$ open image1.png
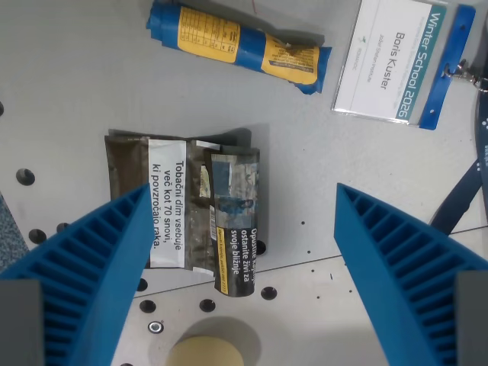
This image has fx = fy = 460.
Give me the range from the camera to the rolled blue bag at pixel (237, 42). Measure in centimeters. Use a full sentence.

The rolled blue bag at pixel (237, 42) is at a depth of 37.1cm.

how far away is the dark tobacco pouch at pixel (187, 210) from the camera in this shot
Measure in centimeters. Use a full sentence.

The distance between the camera and the dark tobacco pouch at pixel (187, 210) comes out to 46.7cm.

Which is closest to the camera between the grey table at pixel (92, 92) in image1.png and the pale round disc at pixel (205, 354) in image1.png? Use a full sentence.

Of the grey table at pixel (92, 92) in image1.png and the pale round disc at pixel (205, 354) in image1.png, the shallower in depth is the grey table.

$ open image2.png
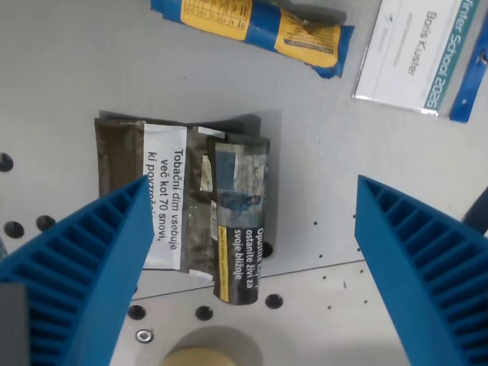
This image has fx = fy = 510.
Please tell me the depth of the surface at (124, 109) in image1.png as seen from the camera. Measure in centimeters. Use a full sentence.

Along the camera's viewing axis, the surface at (124, 109) in image1.png is 42.6cm out.

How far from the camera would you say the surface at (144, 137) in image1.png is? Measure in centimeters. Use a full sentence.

The surface at (144, 137) in image1.png appears at a camera distance of 43.6cm.

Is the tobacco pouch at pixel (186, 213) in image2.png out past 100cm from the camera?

Nope

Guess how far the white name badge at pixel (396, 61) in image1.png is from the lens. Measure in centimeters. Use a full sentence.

As far as I can tell, the white name badge at pixel (396, 61) in image1.png is 40.8cm from the camera.

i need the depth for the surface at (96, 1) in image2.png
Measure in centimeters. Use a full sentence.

The surface at (96, 1) in image2.png sits 39.4cm from the camera.

